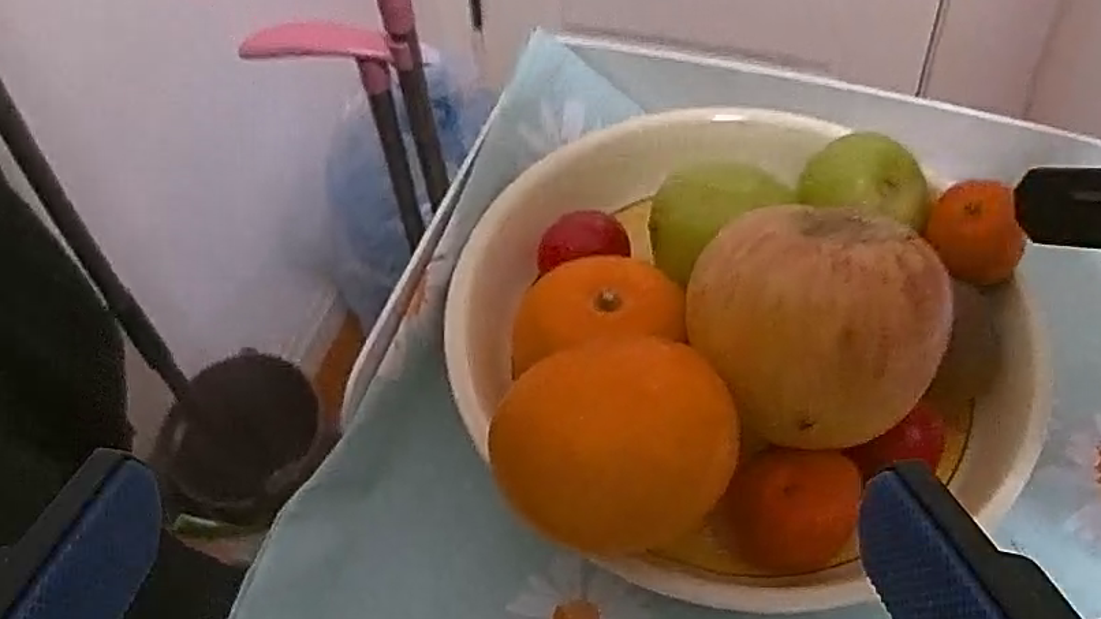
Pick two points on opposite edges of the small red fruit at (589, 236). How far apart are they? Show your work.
Actual size ~ 3.0 cm
Endpoints: (538, 247), (624, 229)
Apparent size = sqrt((624 - 538)**2 + (247 - 229)**2) = 88 px
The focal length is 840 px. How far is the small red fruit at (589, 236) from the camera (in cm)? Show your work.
Distance from the camera = focal length * actual size / apparent size = 840 * 3.0 / 88 = 28.6 cm
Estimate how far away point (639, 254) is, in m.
0.309
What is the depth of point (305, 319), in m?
1.159
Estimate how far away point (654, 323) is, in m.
0.237
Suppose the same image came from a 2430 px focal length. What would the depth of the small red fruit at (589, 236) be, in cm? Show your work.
Distance from the camera = focal length * actual size / apparent size = 2430 * 3.0 / 88 = 82.8 cm
